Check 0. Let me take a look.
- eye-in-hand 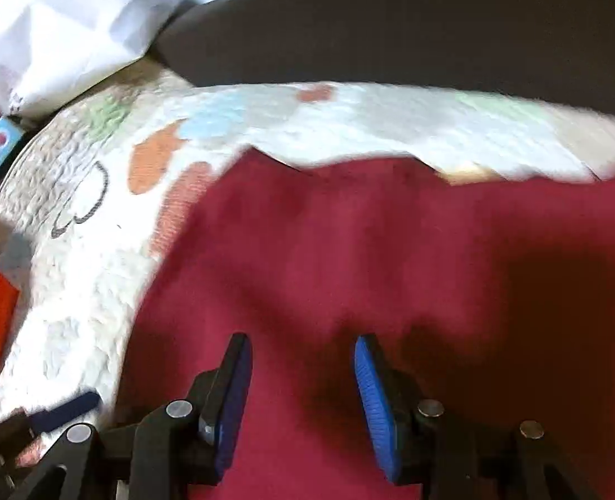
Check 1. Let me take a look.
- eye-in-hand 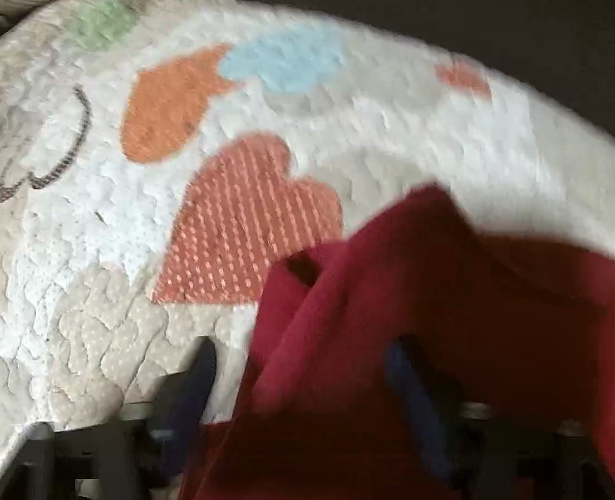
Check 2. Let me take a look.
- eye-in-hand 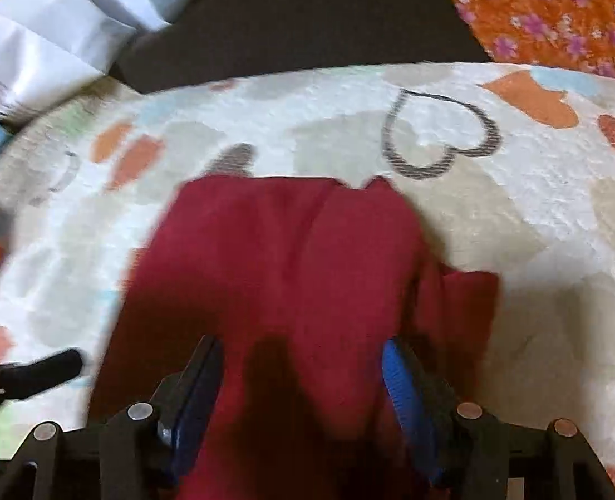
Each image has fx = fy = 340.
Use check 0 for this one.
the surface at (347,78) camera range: 34.1 cm
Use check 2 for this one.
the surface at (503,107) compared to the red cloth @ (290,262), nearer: the red cloth @ (290,262)
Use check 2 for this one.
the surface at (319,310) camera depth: 14.2 cm
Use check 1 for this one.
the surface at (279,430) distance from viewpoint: 10.1 cm
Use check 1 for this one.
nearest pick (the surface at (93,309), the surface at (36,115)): the surface at (93,309)
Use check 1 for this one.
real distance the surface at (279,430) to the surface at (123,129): 20.8 cm
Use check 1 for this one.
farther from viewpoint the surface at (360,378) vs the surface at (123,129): the surface at (123,129)
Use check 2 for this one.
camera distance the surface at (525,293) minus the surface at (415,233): 2.5 cm
